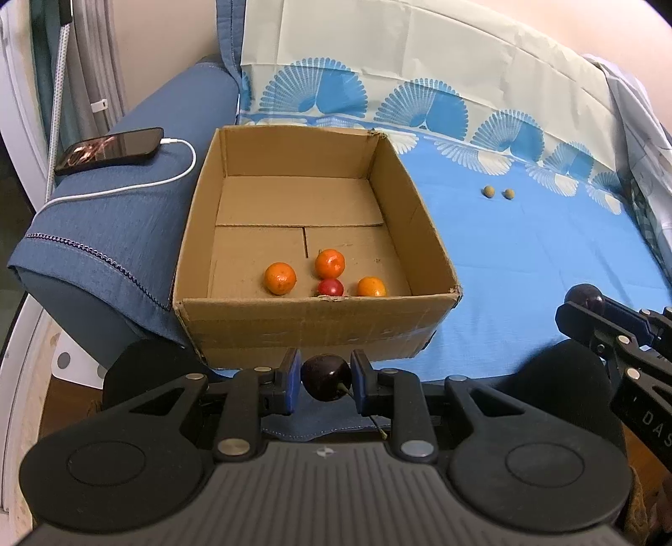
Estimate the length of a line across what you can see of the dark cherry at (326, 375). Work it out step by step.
Real span ≈ 2.1 cm
Endpoints: (326, 354), (326, 402)
Span in the image = 402 - 354 = 48 px
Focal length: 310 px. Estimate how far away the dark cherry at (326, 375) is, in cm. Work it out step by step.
Depth = focal length · real span / span in the image = 310 · 2.1 / 48 = 13.6 cm
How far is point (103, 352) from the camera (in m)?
0.337
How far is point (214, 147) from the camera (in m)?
0.426
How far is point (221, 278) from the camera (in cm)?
39.4
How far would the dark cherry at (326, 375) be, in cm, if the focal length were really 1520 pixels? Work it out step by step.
Depth = focal length · real span / span in the image = 1520 · 2.1 / 48 = 66.5 cm
